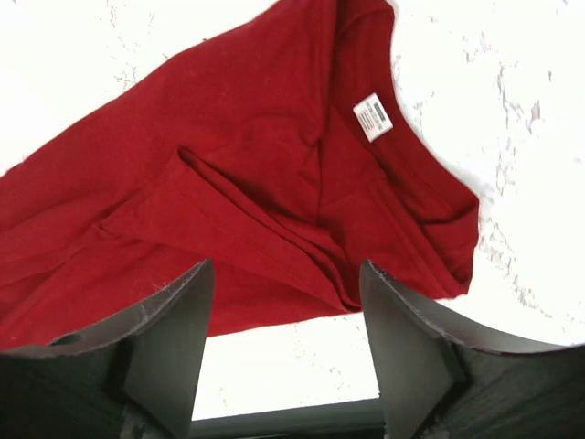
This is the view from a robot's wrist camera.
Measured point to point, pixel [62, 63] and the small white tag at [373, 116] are 29 centimetres apart.
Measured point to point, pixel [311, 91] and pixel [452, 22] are 10 centimetres apart.
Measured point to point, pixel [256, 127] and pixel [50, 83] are 22 centimetres apart.
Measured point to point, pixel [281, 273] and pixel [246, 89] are 14 centimetres apart.
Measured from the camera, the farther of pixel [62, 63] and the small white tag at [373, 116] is pixel [62, 63].
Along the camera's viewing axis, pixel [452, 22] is 23 centimetres out.
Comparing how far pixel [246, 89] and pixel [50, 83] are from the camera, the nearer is pixel [246, 89].
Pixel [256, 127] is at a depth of 27 centimetres.
